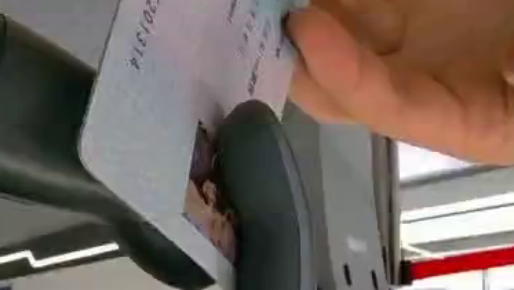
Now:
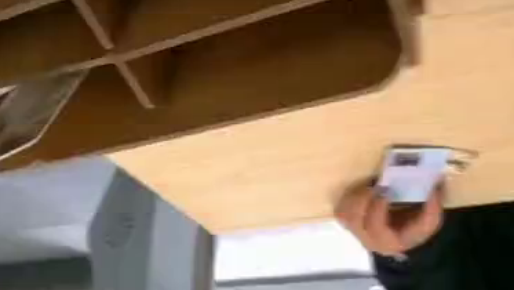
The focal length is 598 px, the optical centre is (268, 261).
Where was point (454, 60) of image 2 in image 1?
out of view
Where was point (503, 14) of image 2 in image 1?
out of view
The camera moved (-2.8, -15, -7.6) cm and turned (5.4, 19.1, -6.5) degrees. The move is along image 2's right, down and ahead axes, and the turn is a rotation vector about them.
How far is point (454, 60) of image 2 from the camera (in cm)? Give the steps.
In image 1: out of view, so can't triangulate
Depth ≈ 41.0 cm
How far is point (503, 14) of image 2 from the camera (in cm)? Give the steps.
In image 1: out of view, so can't triangulate
Depth ≈ 36.6 cm
